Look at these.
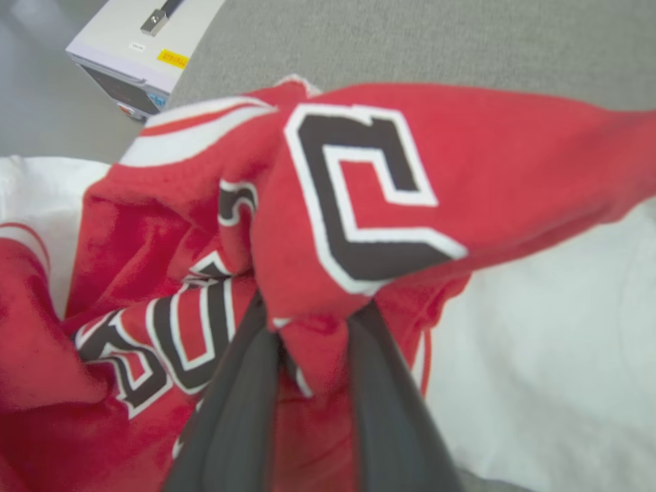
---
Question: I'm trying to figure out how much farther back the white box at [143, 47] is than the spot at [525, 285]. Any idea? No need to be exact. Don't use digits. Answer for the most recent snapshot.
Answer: Twelve inches.

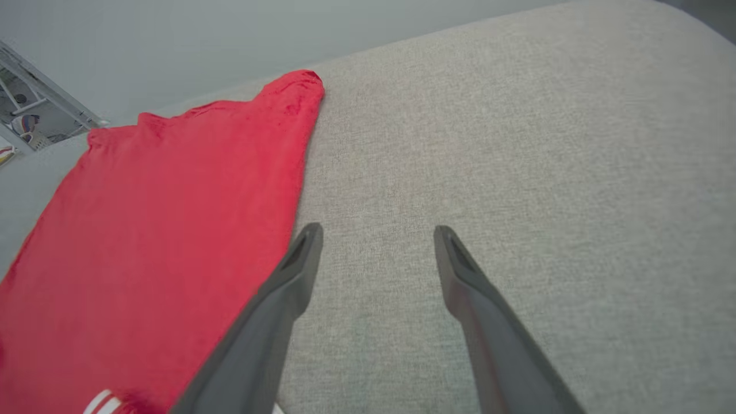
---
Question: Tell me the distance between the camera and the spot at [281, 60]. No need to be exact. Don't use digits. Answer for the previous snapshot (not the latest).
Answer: Eight inches.

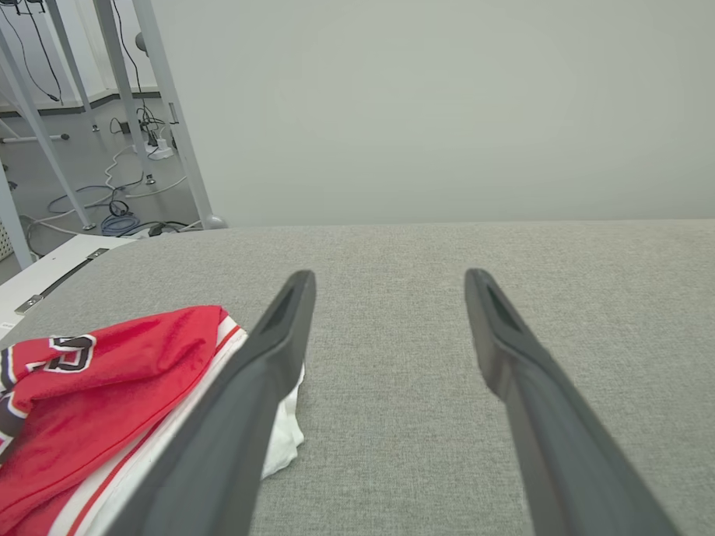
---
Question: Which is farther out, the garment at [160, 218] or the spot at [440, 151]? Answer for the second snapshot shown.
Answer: The garment at [160, 218].

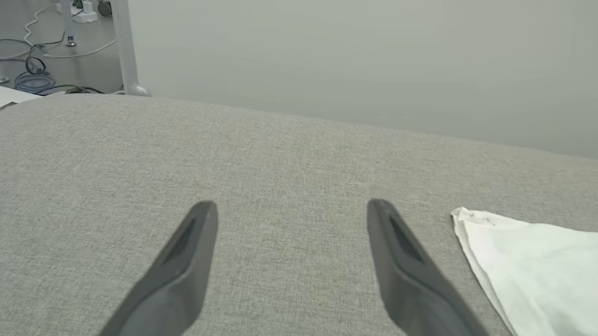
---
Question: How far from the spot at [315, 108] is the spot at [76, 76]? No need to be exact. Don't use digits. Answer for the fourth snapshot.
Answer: Thirty-eight inches.

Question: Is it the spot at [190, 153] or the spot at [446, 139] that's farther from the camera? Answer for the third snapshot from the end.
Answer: The spot at [190, 153].

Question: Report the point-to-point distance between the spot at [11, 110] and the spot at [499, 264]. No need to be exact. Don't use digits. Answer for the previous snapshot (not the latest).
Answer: One hundred nineteen inches.

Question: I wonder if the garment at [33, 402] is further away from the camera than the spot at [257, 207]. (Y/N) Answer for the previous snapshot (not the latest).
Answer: N.

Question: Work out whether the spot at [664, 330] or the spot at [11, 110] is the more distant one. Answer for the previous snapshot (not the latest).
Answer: The spot at [11, 110].

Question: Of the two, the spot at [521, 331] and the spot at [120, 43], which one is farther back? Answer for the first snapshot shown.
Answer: The spot at [120, 43].

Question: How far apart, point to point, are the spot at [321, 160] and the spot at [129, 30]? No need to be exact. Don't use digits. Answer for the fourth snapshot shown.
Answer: Eighteen inches.

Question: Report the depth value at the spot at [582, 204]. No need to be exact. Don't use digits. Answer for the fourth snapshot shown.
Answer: Thirteen inches.

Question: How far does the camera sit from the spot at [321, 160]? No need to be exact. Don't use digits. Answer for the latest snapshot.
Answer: Thirteen inches.

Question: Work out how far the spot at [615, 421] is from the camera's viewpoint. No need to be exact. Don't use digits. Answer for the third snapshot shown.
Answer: Nine inches.

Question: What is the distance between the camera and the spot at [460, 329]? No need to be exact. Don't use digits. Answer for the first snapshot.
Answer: Five inches.

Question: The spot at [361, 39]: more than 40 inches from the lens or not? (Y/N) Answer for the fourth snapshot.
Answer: N.

